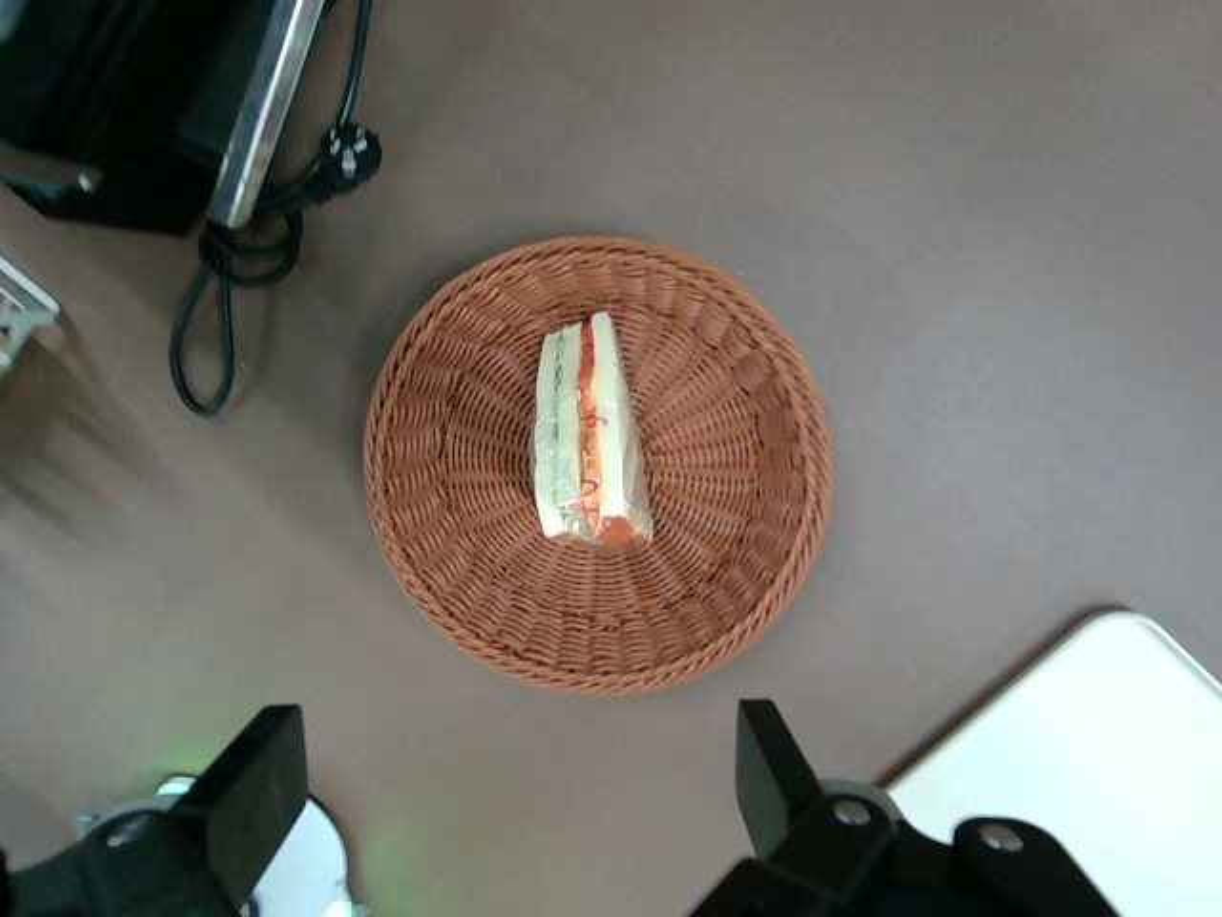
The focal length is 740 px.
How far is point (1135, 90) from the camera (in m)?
0.440
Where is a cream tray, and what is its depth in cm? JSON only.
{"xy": [1089, 765], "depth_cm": 52.6}
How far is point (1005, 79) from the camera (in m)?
0.444
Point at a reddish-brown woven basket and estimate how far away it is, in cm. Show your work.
Position in the image: (736, 476)
Edges: (363, 466), (831, 466)
Apparent size = 831 - 363 = 468 px
True size ~ 29.3 cm
Depth = focal length * true size / apparent size = 740 * 29.3 / 468 = 46.3 cm
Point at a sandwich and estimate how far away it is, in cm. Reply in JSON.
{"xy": [590, 432], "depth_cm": 41.5}
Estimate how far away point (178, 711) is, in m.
0.587
